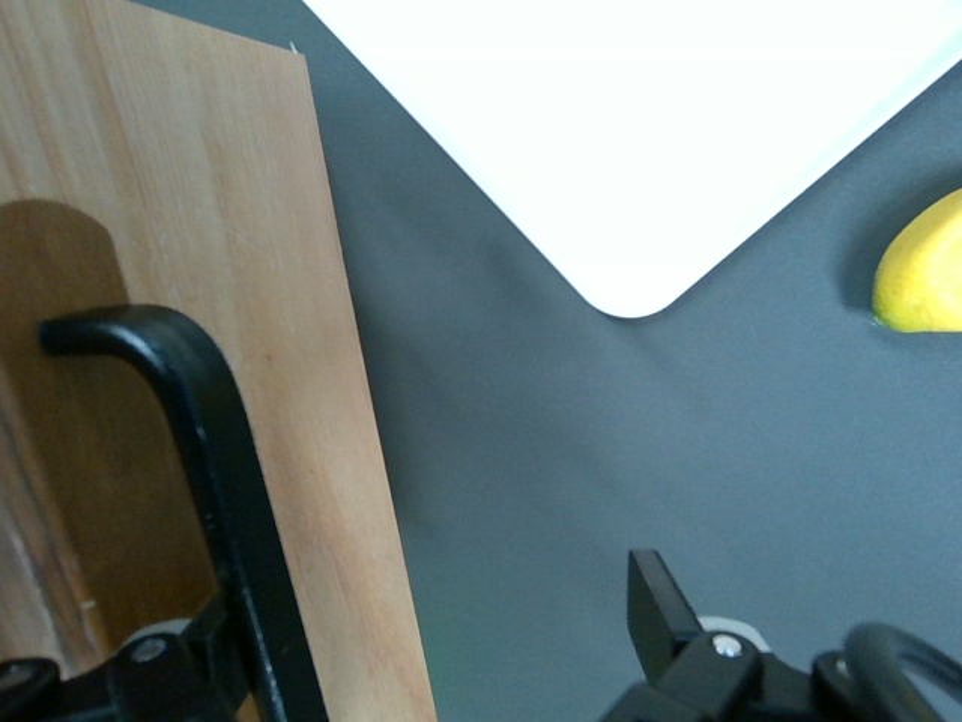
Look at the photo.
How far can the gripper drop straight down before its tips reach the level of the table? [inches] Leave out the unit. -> 8.9
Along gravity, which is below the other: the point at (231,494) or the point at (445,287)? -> point at (445,287)
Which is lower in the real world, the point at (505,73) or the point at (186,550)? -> point at (505,73)
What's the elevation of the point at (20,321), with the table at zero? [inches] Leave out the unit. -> 10.8
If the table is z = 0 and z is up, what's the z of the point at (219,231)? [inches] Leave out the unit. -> 8.2
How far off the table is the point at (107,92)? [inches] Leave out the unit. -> 9.2
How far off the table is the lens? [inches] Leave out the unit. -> 13.6
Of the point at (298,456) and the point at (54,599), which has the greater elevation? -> point at (54,599)
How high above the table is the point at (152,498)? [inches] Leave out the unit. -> 10.3
